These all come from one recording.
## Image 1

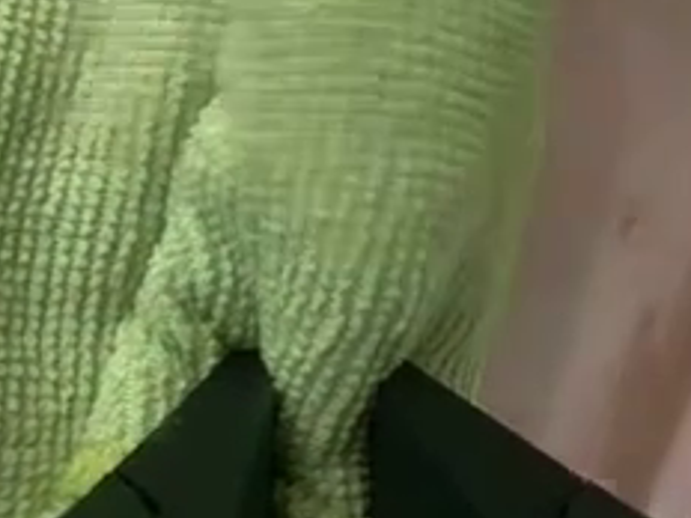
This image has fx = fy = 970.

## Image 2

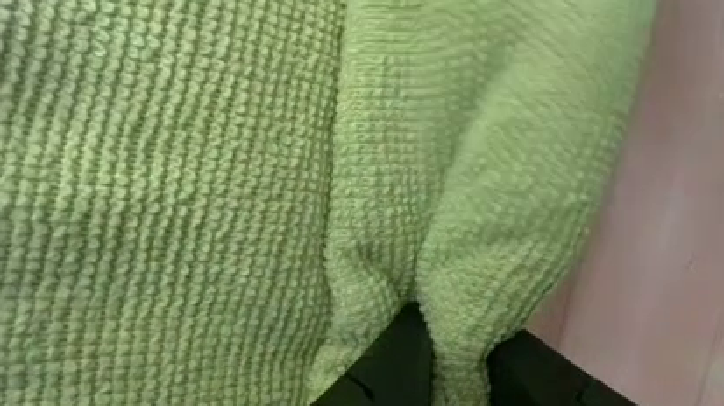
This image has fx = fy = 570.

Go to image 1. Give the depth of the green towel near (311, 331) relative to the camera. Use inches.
3.6
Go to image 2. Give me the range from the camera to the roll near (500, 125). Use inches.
3.3
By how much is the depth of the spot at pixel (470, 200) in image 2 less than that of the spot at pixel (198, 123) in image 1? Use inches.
0.9
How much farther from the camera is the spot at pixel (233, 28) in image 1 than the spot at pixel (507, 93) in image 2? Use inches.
0.8
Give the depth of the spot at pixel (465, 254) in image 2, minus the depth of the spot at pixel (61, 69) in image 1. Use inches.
-0.9
